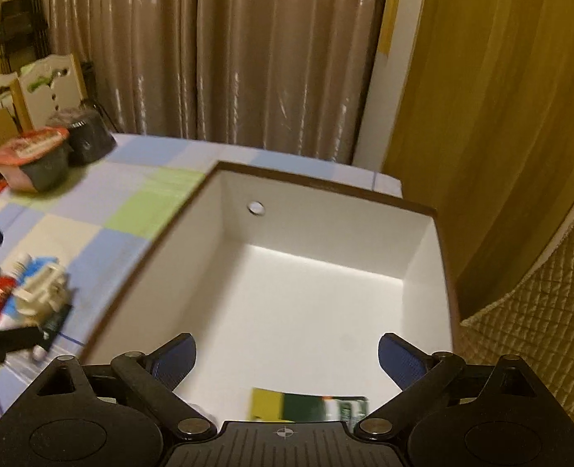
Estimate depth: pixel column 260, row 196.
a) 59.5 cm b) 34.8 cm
b) 34.8 cm
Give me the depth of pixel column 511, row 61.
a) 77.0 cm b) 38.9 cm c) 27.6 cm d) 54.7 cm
b) 38.9 cm
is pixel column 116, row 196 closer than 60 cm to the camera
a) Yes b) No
a) Yes
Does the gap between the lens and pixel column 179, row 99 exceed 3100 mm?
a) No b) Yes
a) No
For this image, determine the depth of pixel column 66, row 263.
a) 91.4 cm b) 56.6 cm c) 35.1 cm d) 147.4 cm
c) 35.1 cm
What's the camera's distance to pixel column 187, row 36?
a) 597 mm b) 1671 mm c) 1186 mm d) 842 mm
c) 1186 mm
